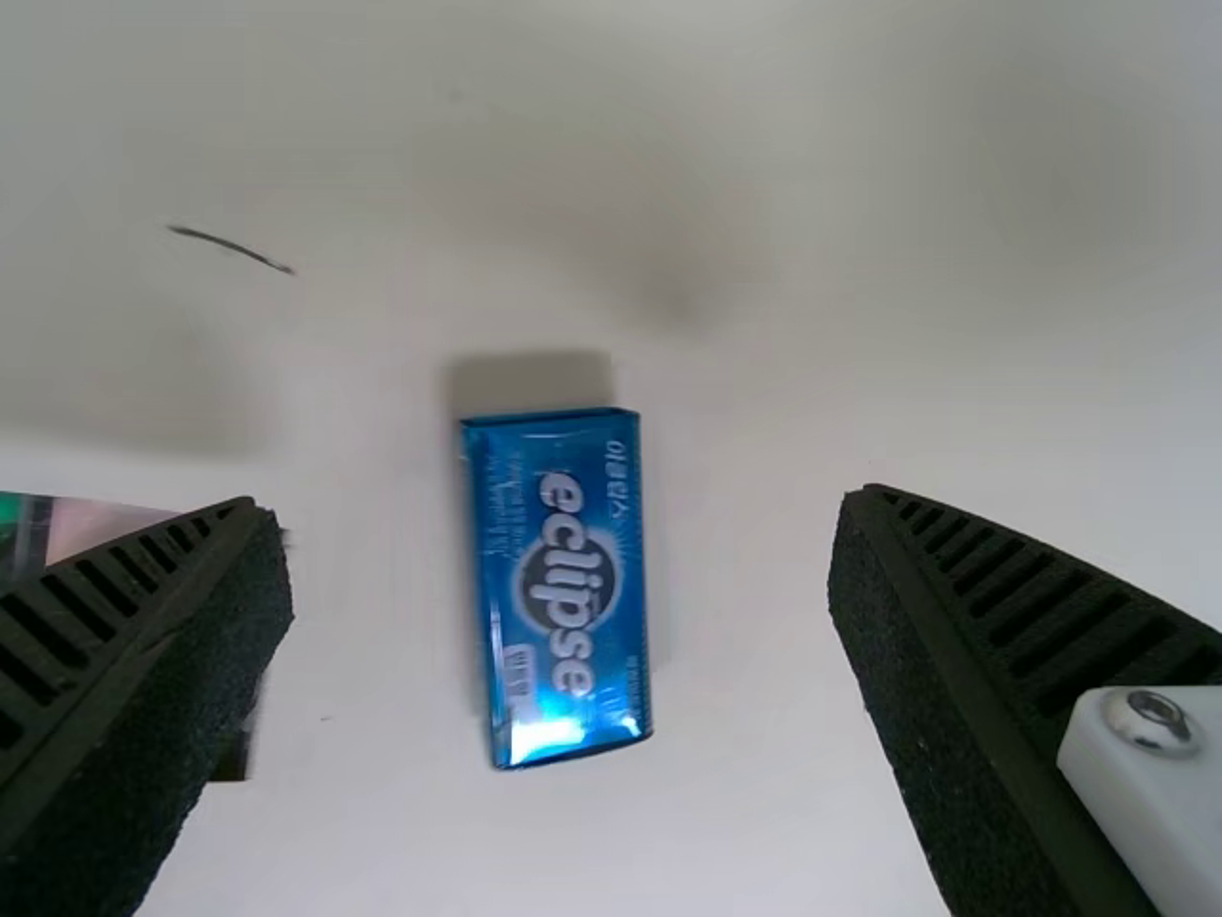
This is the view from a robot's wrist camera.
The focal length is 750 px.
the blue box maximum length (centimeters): 8
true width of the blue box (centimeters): 4
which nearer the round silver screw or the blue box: round silver screw
